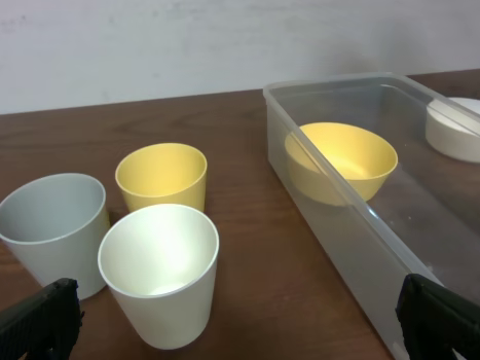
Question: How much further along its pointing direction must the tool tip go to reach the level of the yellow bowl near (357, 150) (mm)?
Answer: 291 millimetres.

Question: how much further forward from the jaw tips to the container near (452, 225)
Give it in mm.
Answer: 211 millimetres.

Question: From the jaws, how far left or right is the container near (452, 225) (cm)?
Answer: Right by 22.5 centimetres.

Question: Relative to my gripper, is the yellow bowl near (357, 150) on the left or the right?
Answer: Right.

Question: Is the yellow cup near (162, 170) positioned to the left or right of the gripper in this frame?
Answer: Left.

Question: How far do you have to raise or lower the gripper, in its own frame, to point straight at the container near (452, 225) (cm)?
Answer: Down by 12.3 centimetres.

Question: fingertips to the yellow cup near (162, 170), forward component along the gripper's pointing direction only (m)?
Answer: 0.215 metres.

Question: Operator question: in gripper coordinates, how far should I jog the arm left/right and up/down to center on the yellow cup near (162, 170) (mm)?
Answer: Left by 66 millimetres; down by 62 millimetres.

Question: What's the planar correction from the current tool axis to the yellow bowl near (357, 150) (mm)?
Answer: Right by 145 millimetres; down by 73 millimetres.

